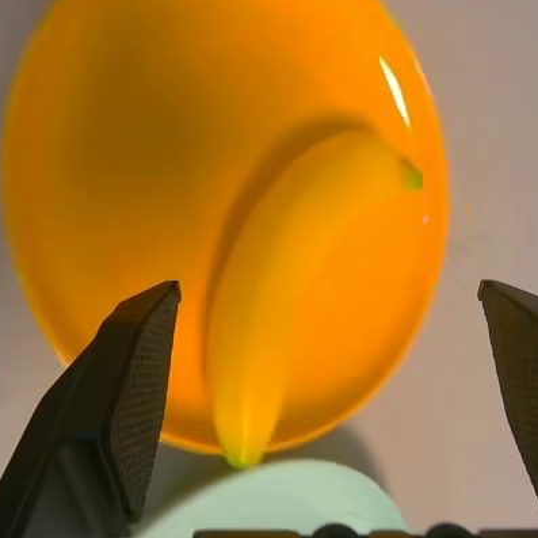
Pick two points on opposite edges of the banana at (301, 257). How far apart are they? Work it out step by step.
Actual size ≈ 13.2 cm
Edges: (213, 408), (373, 134)
Apparent size = √((373 - 213)² + (408 - 134)²) = 317 px
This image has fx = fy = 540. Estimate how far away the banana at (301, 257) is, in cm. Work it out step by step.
Depth = focal length · actual size / apparent size = 540 · 13.2 / 317 = 22.5 cm
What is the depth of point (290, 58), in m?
0.222
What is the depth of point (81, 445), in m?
0.078
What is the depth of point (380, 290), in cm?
25.0
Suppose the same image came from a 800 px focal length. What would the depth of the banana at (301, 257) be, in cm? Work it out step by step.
Depth = focal length · actual size / apparent size = 800 · 13.2 / 317 = 33.3 cm
